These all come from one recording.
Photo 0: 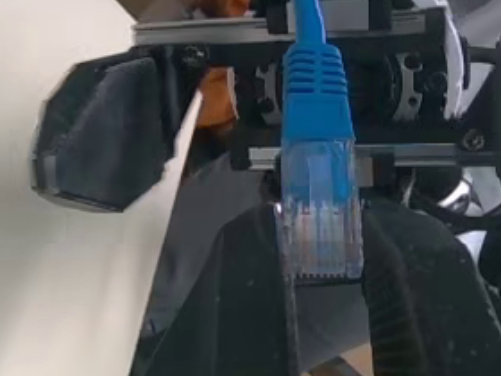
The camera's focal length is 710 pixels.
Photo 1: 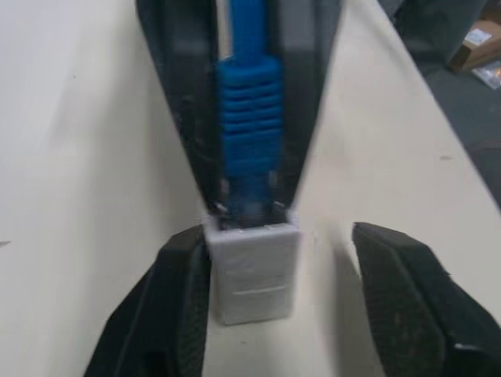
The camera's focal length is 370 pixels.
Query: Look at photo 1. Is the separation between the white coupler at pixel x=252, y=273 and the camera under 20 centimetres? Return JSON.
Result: {"answer": true}
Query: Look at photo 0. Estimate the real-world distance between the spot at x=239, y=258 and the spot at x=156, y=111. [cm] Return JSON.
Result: {"answer_cm": 9.4}
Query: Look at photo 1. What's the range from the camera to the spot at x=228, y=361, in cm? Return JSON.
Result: {"answer_cm": 9.1}
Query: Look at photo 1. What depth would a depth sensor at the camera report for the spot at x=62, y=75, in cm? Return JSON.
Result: {"answer_cm": 16.8}
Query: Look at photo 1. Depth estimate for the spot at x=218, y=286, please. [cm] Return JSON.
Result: {"answer_cm": 9.1}
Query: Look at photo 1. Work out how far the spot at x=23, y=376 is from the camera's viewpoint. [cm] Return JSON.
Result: {"answer_cm": 9.0}
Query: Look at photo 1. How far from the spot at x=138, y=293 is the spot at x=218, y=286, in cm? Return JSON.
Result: {"answer_cm": 2.3}
